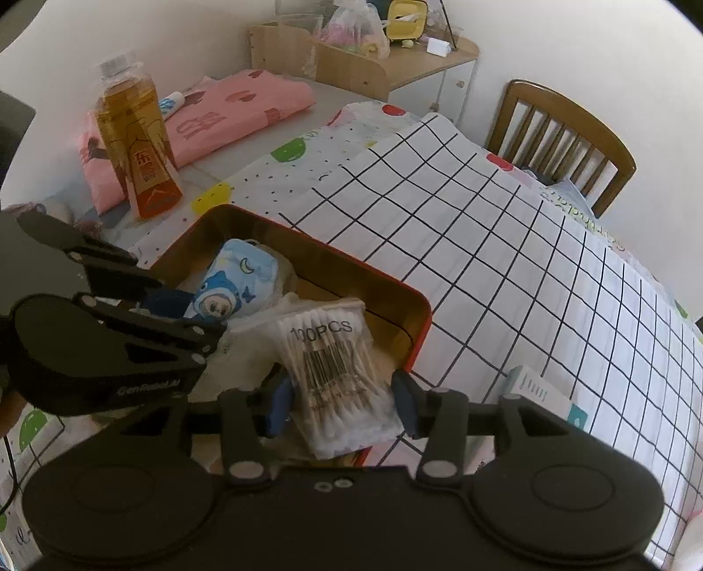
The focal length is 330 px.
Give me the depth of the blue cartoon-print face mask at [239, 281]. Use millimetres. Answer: 189
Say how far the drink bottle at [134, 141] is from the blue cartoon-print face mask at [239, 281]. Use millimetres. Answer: 194
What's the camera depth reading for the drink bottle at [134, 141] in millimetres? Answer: 230
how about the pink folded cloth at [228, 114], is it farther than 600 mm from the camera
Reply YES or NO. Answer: NO
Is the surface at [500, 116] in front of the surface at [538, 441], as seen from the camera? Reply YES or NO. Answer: NO
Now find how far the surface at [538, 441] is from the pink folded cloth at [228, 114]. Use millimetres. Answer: 497
